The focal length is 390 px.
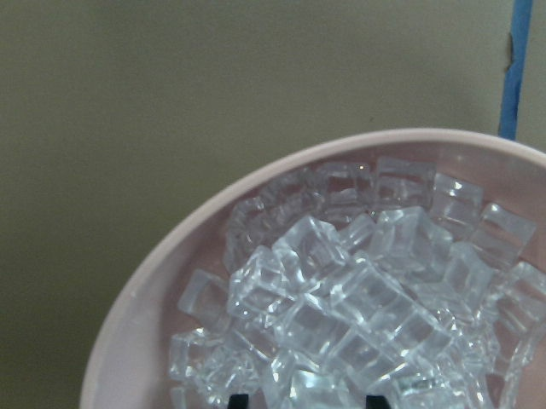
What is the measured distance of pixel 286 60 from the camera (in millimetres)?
193

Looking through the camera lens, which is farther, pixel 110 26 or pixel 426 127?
pixel 426 127

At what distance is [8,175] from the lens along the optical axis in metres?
0.192

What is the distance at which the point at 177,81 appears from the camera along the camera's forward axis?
190 mm

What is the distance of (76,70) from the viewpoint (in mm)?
185

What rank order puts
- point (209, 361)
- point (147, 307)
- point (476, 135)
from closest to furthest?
1. point (476, 135)
2. point (147, 307)
3. point (209, 361)

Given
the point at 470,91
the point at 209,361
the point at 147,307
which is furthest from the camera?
the point at 470,91

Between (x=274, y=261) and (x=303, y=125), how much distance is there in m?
0.077

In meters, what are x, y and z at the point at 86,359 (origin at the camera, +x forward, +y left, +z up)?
(0.219, 0.104, -0.087)

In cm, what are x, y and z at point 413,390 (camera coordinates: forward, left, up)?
(15.9, -5.6, -7.6)

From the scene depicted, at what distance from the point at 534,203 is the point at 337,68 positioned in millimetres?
107

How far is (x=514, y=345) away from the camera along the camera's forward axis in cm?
17.7

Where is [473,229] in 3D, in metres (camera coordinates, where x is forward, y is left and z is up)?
(0.160, -0.081, -0.011)

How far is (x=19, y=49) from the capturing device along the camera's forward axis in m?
0.180

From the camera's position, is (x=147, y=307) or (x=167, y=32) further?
(x=167, y=32)

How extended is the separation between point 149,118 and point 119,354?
112 mm

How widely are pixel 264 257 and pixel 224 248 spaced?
2.2cm

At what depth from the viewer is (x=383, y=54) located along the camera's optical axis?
197 millimetres

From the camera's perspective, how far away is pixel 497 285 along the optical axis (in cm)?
16.8

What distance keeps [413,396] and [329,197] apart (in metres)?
0.087

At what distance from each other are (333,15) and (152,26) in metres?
0.086

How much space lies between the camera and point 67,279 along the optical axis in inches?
8.17
